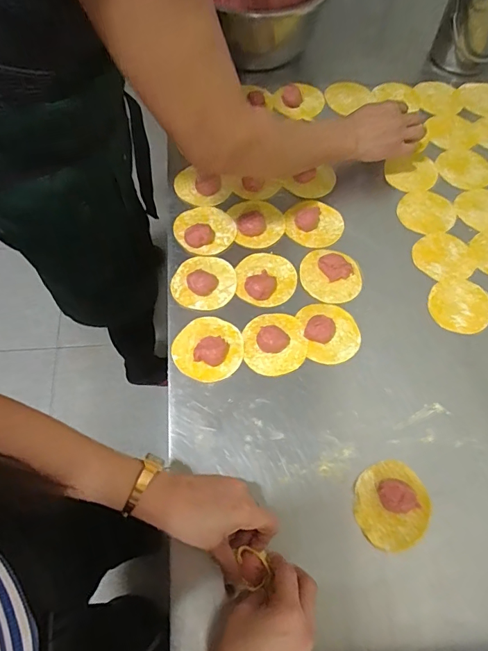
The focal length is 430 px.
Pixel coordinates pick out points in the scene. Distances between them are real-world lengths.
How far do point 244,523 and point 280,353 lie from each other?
20.5 centimetres

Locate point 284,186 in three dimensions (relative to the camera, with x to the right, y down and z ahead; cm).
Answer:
(6.1, -20.6, 63.8)

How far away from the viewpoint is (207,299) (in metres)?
0.556

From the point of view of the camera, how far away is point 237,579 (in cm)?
40.1

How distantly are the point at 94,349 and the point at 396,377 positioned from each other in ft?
3.439

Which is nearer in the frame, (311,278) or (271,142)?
(271,142)

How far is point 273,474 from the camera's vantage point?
0.471m

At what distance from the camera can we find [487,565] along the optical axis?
43.5cm

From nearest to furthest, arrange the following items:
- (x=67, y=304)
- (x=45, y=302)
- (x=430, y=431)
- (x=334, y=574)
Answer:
(x=334, y=574), (x=430, y=431), (x=67, y=304), (x=45, y=302)

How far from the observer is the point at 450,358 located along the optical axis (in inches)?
21.07

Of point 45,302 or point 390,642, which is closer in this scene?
point 390,642

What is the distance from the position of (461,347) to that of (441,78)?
54.7 centimetres

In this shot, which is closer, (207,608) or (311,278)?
(207,608)

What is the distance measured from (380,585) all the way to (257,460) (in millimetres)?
172

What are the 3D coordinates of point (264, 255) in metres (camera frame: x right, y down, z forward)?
(0.029, -0.096, 0.588)

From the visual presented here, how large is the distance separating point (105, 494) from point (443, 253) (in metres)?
0.526

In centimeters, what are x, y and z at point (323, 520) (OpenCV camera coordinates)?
(8.5, 20.6, 45.3)

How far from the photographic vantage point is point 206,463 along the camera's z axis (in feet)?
1.554

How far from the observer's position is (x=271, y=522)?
40.4cm

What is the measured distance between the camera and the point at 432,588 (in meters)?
0.427

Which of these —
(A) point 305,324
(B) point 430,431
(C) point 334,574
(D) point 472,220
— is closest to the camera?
(C) point 334,574

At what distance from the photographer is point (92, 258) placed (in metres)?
0.691

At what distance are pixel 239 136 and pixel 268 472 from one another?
36.2 centimetres
